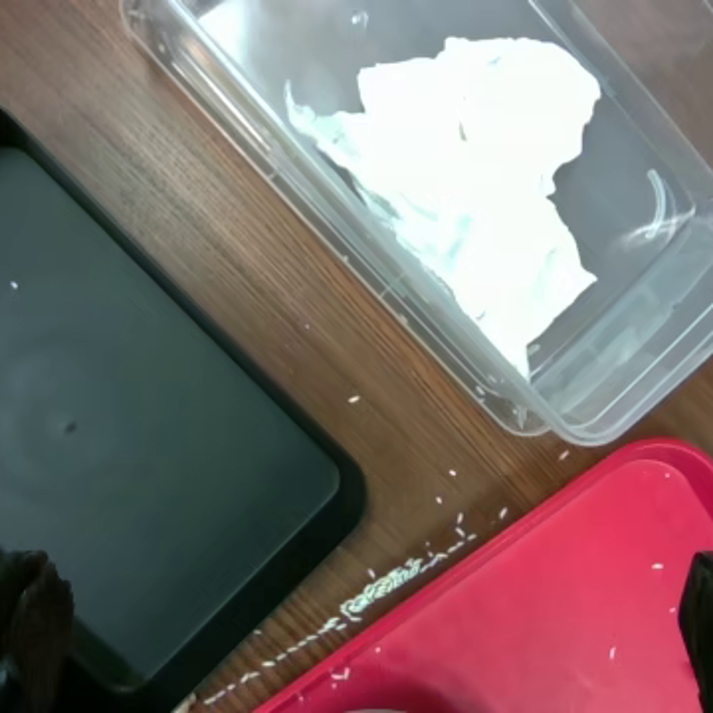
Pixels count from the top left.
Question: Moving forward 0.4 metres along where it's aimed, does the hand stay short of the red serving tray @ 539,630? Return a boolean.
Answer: false

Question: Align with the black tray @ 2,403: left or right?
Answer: I'm going with left.

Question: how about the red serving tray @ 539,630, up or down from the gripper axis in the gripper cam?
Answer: Down, in its own frame.

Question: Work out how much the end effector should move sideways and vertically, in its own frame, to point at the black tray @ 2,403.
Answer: It's 0.186 metres left and 0.089 metres down.

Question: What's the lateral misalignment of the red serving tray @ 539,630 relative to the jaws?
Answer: Looks like 0.093 metres right.

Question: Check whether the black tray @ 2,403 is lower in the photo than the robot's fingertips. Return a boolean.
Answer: False.

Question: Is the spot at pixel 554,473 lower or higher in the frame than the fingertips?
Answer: In the frame, the spot at pixel 554,473 appears higher than the fingertips.

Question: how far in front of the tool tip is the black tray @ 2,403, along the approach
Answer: Roughly 0.206 metres ahead of the tips.

